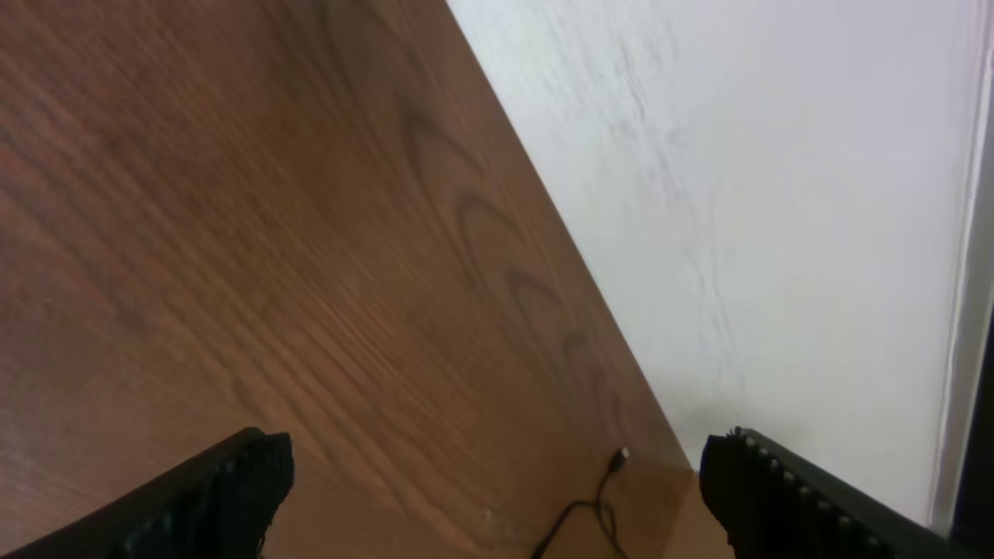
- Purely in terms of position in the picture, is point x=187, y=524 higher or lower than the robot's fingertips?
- Lower.
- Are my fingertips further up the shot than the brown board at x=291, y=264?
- No.
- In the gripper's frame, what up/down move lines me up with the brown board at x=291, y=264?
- 74 millimetres down.
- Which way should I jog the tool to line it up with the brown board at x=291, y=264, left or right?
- Left.
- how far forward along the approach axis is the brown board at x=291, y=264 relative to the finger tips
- 252 millimetres.
